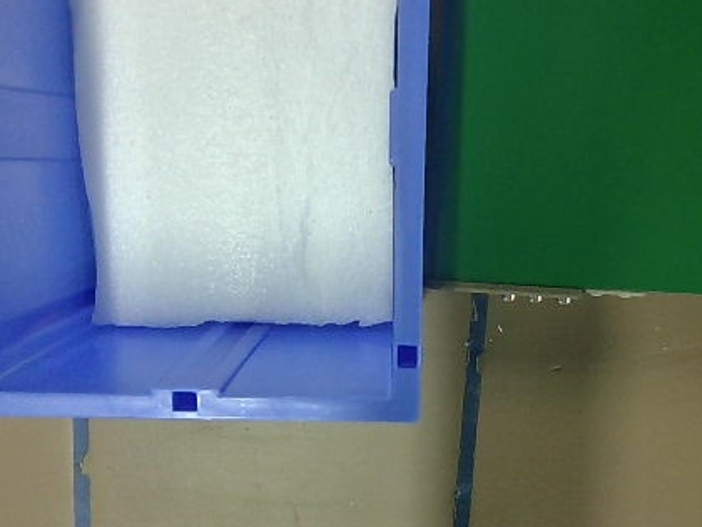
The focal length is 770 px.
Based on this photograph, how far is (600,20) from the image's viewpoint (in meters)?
0.37

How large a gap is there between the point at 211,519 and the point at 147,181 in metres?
0.22

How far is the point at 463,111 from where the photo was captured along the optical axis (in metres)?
0.38

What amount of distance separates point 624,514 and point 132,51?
39.7 centimetres

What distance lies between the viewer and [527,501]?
478mm

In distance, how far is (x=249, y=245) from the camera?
16.96 inches

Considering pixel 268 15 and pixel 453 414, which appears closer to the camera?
pixel 268 15

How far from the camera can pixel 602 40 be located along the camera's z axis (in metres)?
0.37

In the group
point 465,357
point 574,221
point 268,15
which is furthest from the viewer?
point 465,357

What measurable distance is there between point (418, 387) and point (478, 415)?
0.510 ft

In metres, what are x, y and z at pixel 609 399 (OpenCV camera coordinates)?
(0.159, 0.083, 0.465)

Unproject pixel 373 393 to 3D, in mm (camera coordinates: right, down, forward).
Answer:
(10, 57, 337)

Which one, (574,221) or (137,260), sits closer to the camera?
(574,221)

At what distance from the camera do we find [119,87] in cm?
42.3

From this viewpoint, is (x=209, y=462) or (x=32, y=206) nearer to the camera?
(x=32, y=206)

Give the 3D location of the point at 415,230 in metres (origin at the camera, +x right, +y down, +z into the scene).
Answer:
(0.027, -0.014, 0.320)

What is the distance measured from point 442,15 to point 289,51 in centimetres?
8.6

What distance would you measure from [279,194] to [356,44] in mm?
88

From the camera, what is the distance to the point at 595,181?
0.38m

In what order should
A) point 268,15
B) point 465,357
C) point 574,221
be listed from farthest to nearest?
point 465,357 > point 268,15 > point 574,221

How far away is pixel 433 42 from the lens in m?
0.38

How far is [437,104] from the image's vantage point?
37.8cm

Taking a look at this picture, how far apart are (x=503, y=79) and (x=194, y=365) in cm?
20.3
